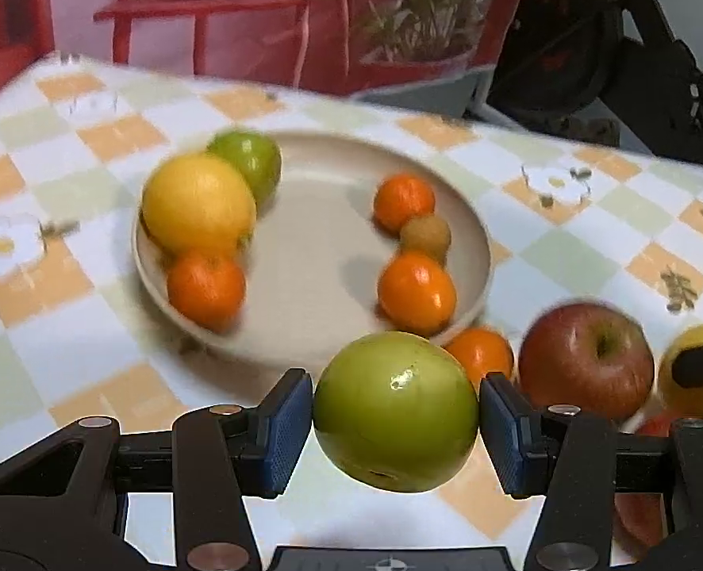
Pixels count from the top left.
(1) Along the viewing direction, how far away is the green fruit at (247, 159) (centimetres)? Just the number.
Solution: 33.5
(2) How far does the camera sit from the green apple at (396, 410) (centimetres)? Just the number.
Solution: 13.8
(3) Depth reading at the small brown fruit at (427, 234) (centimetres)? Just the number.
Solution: 33.1
